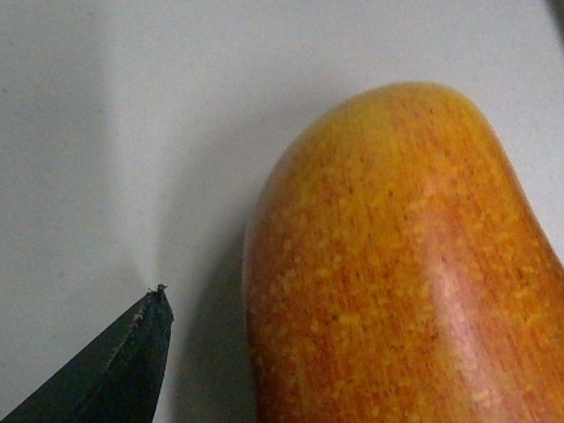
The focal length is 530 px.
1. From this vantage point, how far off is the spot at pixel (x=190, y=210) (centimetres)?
I'd estimate 12.6 centimetres.
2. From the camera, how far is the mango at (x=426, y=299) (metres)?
It's roughly 0.066 metres from the lens.
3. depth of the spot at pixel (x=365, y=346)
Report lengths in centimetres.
It's 6.7 centimetres away.
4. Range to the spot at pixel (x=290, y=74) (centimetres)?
Somewhere near 13.6 centimetres.
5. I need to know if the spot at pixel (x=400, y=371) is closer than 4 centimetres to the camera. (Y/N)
N
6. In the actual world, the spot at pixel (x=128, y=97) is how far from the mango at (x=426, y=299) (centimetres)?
Roughly 9.9 centimetres.
